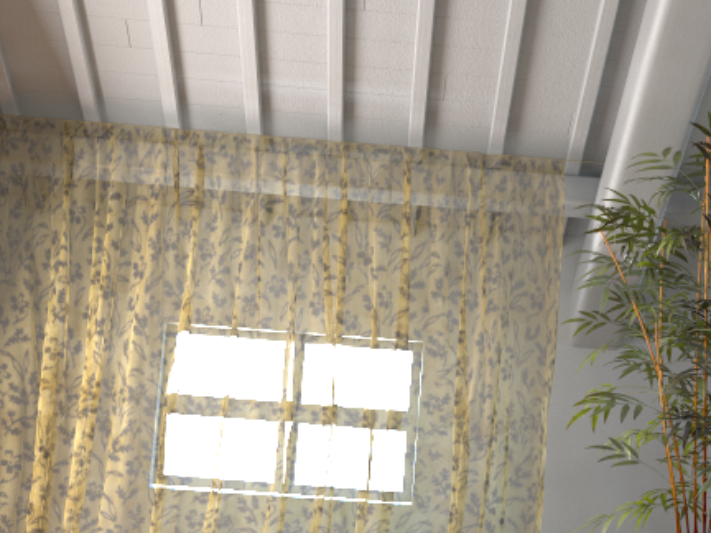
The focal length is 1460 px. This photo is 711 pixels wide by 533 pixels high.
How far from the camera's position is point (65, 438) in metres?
15.8

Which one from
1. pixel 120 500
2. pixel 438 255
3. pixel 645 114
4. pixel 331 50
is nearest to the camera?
pixel 645 114

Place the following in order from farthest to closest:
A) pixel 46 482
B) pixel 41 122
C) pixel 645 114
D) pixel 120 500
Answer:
pixel 46 482 → pixel 41 122 → pixel 120 500 → pixel 645 114

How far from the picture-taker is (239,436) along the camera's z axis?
15282 mm

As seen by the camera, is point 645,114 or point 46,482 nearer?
point 645,114

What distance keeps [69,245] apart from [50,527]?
303 cm

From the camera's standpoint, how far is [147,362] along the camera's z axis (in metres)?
15.8

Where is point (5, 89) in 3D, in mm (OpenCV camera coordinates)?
(-1785, -906, 7681)

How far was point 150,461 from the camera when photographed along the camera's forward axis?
1560cm

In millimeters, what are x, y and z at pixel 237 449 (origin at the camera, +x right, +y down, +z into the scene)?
(-1210, 1903, 15256)

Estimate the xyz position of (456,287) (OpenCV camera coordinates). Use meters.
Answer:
(1.01, 0.21, 14.55)

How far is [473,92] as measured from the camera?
7.47 metres

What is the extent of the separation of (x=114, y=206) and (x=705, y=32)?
11063mm

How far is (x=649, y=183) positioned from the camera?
277 inches

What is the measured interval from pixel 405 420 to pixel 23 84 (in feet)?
24.5

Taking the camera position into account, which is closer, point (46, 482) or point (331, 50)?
point (331, 50)

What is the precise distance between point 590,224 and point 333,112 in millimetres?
1495

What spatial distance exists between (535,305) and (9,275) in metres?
6.19

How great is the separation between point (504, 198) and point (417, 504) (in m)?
3.10

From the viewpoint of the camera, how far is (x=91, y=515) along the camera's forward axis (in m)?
15.8

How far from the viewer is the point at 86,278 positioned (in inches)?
649

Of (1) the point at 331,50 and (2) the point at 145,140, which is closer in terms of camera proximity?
(1) the point at 331,50

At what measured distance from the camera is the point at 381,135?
783cm
